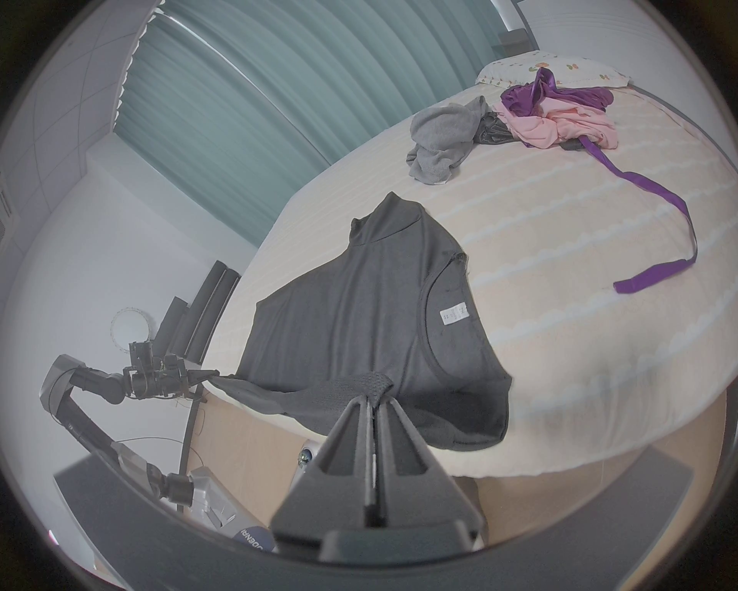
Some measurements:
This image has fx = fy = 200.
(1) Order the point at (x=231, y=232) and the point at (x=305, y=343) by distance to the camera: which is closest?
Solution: Closer: the point at (x=305, y=343)
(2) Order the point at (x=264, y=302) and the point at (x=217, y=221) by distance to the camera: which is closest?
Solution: Closer: the point at (x=264, y=302)
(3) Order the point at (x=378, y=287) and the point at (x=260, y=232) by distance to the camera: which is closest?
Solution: Closer: the point at (x=378, y=287)
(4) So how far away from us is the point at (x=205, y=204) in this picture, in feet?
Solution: 6.3 feet or so.
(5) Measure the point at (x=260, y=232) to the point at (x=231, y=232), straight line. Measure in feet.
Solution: It comes to 1.6 feet.
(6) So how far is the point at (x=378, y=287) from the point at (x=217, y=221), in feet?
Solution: Approximately 9.3 feet.
